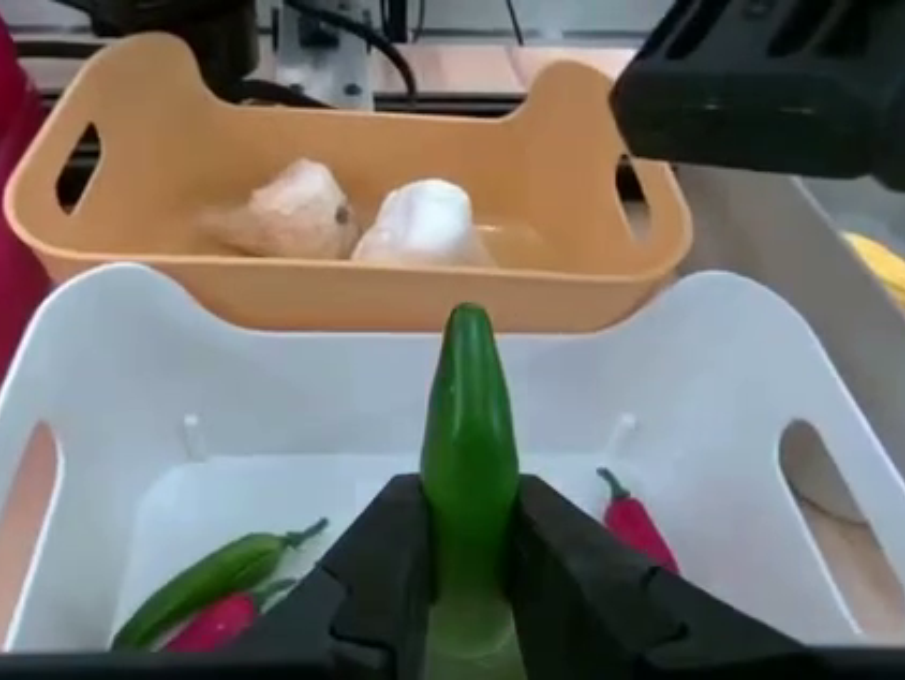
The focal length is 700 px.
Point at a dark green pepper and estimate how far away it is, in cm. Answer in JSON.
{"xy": [468, 460], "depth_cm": 9.1}
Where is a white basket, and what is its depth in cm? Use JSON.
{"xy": [234, 430], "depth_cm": 22.7}
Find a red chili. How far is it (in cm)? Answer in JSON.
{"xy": [206, 625], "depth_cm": 18.5}
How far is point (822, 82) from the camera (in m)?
0.116
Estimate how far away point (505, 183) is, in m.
0.321
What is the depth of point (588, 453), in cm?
24.7
